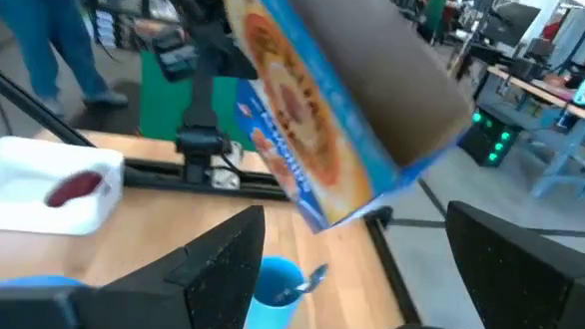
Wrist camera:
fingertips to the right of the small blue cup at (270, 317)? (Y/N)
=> Y
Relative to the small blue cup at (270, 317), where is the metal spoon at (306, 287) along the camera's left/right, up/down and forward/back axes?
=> Right: 4.3 cm / up: 3.1 cm / forward: 1.4 cm
